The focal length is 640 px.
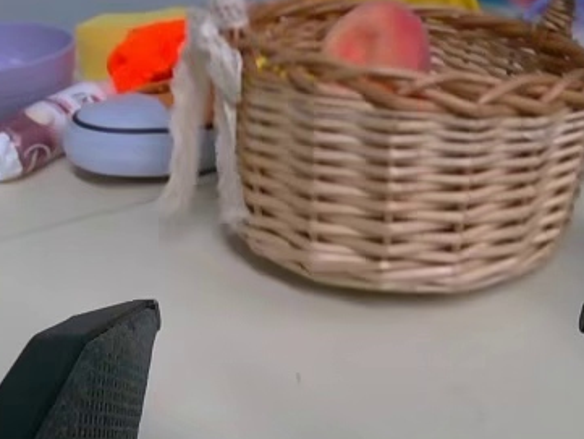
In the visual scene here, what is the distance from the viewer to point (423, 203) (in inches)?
10.33

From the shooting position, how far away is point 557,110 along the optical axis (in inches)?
10.35

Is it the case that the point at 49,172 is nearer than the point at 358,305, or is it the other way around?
the point at 358,305

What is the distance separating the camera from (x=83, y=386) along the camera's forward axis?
0.237ft

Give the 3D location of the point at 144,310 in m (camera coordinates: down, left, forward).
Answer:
(0.014, 0.022, 0.096)

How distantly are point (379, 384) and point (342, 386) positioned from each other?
0.050 ft

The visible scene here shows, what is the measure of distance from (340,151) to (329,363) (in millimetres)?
89

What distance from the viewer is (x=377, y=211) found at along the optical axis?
0.876 ft

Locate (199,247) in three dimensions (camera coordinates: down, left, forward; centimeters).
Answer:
(1.5, 5.0, 34.9)

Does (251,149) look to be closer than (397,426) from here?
No

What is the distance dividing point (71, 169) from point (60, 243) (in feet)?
0.318

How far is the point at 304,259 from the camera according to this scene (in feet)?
0.944

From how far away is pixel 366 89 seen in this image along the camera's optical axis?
25.0 centimetres

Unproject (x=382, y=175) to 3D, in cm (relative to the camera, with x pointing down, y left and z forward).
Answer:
(-1.7, -3.7, 25.9)

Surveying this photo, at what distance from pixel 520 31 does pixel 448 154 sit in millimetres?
160

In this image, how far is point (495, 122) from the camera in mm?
251

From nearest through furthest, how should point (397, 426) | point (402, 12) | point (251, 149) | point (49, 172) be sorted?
point (397, 426), point (251, 149), point (402, 12), point (49, 172)

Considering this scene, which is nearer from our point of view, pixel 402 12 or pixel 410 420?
pixel 410 420

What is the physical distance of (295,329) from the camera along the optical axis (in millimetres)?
288

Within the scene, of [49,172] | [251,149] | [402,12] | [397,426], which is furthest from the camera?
[49,172]

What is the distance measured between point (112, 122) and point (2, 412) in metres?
0.350

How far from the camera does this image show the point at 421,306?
0.982 feet

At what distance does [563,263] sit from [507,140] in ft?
0.360
